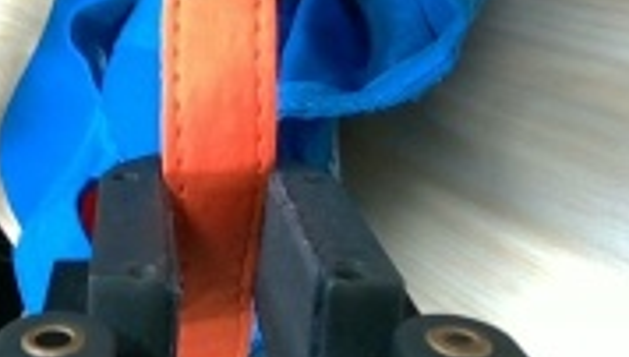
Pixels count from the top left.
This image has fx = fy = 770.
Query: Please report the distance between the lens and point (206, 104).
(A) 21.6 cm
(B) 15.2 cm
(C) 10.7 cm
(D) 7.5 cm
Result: (C) 10.7 cm
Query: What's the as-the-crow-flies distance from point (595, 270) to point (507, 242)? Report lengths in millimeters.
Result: 17 mm
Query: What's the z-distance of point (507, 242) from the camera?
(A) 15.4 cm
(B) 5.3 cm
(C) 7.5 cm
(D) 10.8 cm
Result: (A) 15.4 cm
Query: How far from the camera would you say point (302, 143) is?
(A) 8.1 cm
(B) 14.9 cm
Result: (B) 14.9 cm
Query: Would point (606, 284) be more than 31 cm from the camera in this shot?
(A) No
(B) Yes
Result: (A) No
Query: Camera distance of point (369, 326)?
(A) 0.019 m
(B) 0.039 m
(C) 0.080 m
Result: (C) 0.080 m
